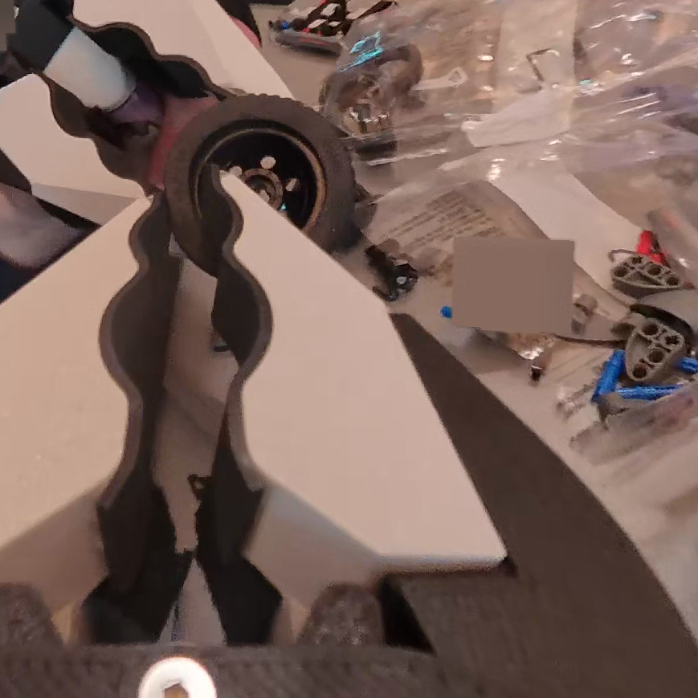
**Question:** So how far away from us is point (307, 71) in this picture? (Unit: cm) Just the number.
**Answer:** 48.1

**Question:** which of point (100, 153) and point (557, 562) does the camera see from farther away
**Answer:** point (100, 153)

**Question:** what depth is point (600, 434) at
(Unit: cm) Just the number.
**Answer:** 26.7

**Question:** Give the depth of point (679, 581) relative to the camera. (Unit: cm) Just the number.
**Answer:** 23.6

